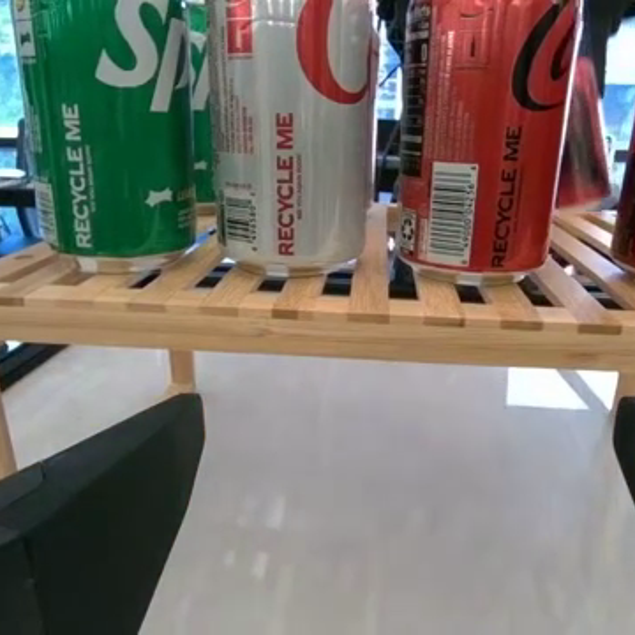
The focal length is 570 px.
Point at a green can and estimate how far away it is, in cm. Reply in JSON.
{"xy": [99, 46], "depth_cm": 20.5}
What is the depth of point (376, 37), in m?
0.227
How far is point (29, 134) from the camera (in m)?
0.224
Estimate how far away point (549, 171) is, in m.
0.224
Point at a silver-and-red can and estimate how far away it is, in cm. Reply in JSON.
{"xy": [291, 59], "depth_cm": 20.5}
